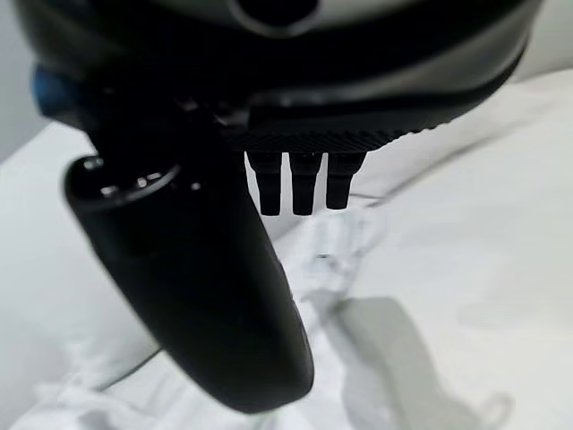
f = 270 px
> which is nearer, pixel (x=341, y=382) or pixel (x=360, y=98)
Pixel (x=360, y=98).
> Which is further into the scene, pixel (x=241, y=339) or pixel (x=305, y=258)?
Pixel (x=305, y=258).
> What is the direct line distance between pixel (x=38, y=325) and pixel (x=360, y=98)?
59.7 cm.
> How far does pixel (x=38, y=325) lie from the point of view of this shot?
44.0 cm.
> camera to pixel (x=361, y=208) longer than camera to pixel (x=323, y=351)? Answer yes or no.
Yes.
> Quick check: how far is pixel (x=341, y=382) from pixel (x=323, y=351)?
3.7 cm.
